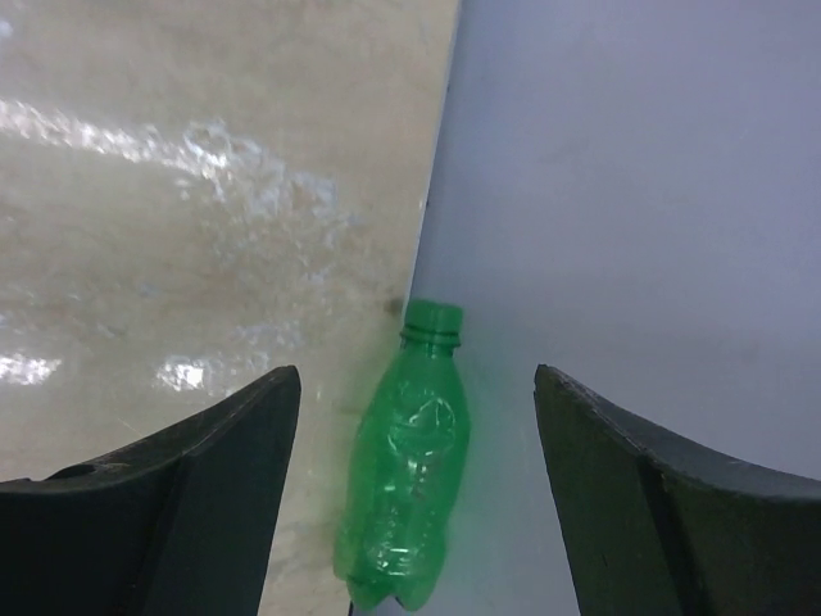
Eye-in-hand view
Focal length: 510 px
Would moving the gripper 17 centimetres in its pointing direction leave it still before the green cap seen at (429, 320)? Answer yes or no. no
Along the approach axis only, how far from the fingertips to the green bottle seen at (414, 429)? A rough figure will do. around 4 centimetres
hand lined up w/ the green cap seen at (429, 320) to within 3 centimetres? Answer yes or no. no
